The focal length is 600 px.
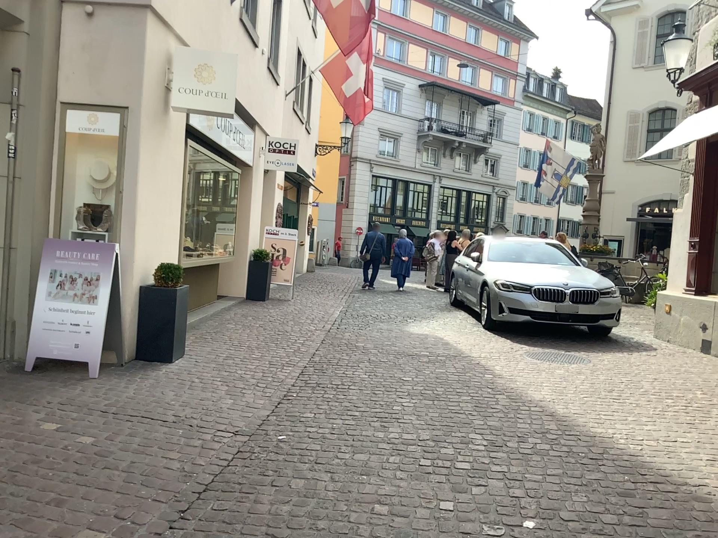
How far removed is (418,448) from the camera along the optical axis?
149 inches

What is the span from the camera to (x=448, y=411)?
4.58 m

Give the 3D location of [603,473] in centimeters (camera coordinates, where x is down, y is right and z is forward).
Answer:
(117, 143, 341)

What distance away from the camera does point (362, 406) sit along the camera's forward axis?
4.67 m

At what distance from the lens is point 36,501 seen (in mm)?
2826

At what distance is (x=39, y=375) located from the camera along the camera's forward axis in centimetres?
489

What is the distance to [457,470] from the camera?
3.44 metres

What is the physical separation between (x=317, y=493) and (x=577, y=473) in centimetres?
150

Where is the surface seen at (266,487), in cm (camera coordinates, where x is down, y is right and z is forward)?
(116, -46, 316)

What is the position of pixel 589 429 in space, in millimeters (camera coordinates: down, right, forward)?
(1125, 1662, 4207)

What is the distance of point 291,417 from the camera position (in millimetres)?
4336

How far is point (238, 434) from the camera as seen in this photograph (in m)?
3.93

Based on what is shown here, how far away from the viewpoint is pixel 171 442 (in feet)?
12.1

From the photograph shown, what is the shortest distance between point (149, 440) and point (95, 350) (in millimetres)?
1506
